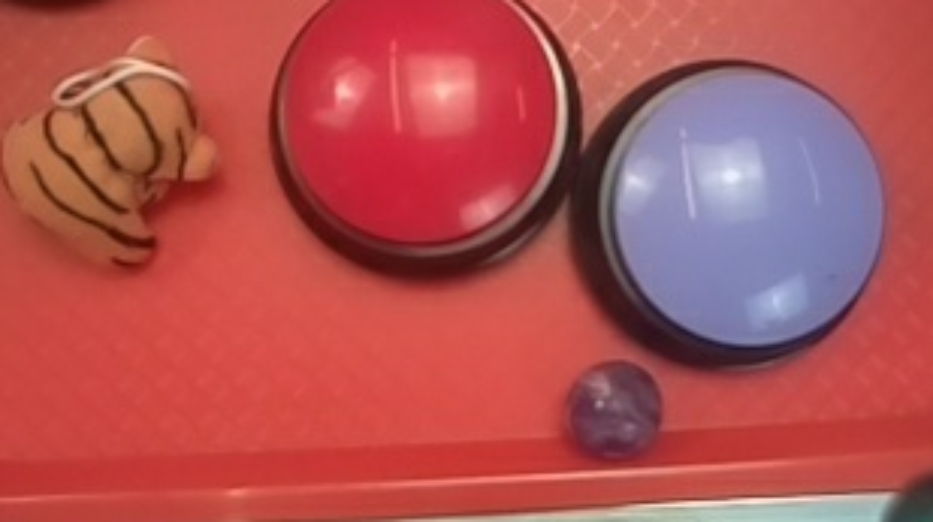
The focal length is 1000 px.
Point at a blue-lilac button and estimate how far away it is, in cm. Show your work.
Pixel: (735, 200)
Endpoints: (656, 341), (815, 88)
Size in pixels = √((815 - 656)² + (341 - 88)²) = 299 px
Actual size ≈ 8.0 cm
Depth = focal length × actual size / size in pixels = 1000 × 8.0 / 299 = 26.8 cm
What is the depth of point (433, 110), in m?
0.257
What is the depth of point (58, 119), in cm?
25.8
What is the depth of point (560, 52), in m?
0.271
